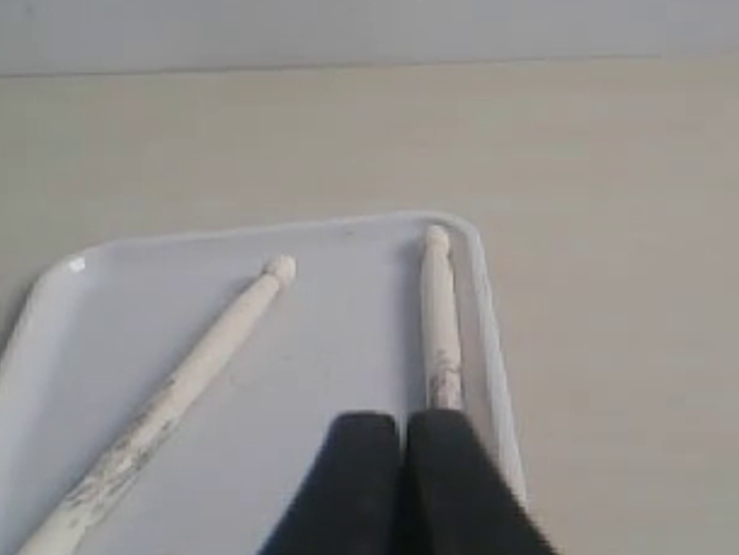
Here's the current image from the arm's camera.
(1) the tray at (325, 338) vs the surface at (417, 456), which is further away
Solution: Comparing the surface at (417, 456) and the tray at (325, 338), the more distant object is the tray at (325, 338).
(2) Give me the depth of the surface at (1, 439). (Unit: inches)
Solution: The distance from the camera to the surface at (1, 439) is 17.7 in.
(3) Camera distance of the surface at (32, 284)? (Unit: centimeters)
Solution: Looking through the camera, the surface at (32, 284) is about 54.1 cm away.
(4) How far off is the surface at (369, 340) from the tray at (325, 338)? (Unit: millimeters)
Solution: Measured in 3D, the distance from the tray at (325, 338) to the surface at (369, 340) is 18 mm.
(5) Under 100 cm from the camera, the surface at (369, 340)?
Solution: yep
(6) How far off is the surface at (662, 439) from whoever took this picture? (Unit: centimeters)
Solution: The depth of the surface at (662, 439) is 41.6 cm.
